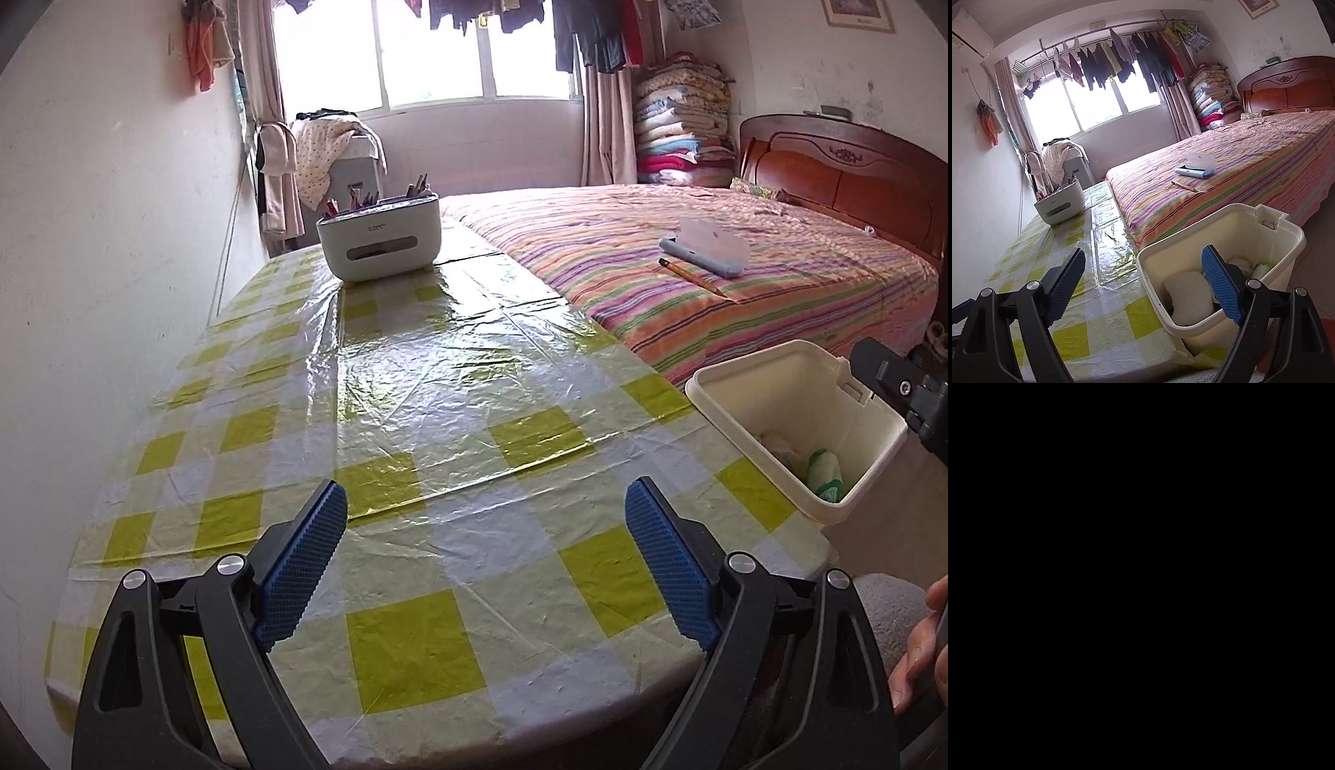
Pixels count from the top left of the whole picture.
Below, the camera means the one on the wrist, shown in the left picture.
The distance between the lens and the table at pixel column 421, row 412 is 0.298 metres.
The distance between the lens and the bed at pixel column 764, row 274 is 0.479 metres.
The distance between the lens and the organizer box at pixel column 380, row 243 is 0.559 metres.
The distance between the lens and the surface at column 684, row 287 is 0.445 metres.
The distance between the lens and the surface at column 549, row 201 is 1.125 metres.
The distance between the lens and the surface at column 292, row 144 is 1.336 metres.
